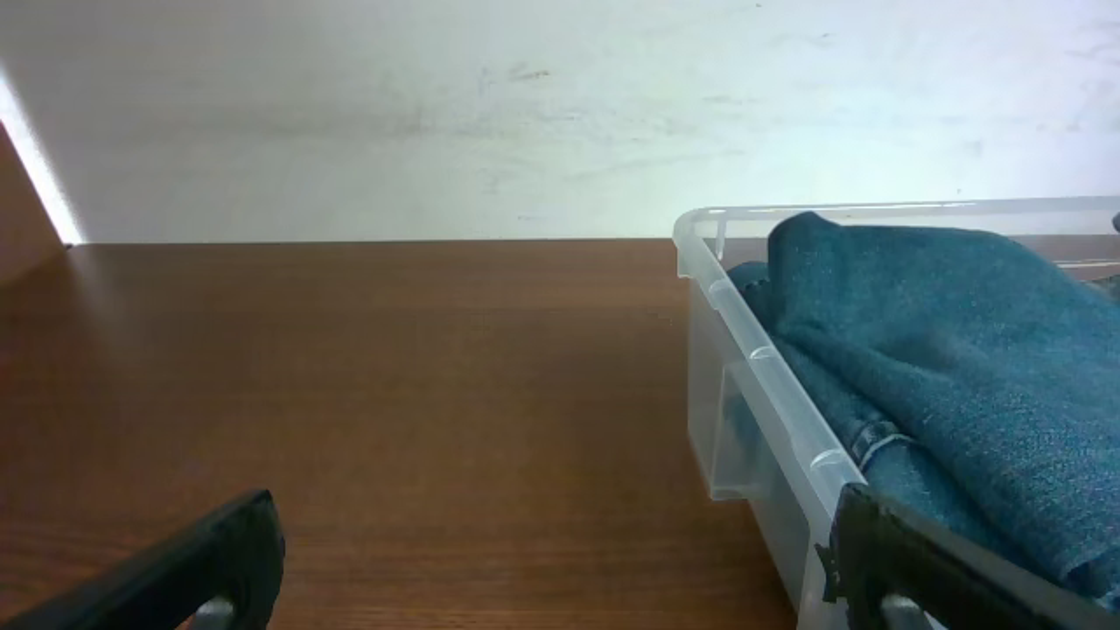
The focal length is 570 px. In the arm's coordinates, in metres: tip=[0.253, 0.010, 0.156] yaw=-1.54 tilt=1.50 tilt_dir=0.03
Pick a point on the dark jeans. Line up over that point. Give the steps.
Dark jeans: at (945, 368)
Where the gripper would land: below the picture
Offset right in the picture: about 0.132 m
Offset up in the picture: about 0.092 m
Picture right, in the arm's axes = (cos(yaw), sin(yaw)) = (cos(-1.54), sin(-1.54)) = (0.031, -1.000)
Picture up, in the arm's axes = (-sin(yaw), cos(yaw)) = (1.000, 0.031)
Move = offset right * picture right + offset up * picture up = 0.132 * (0.031, -1.000) + 0.092 * (1.000, 0.031) = (0.096, -0.129) m
Goal = tip + move = (0.253, 0.010) + (0.096, -0.129) = (0.349, -0.119) m
Distance to move = sqrt(0.096^2 + (-0.129)^2) = 0.161 m
Lined up already (within 0.02 m)? 0.161 >= 0.02, so no
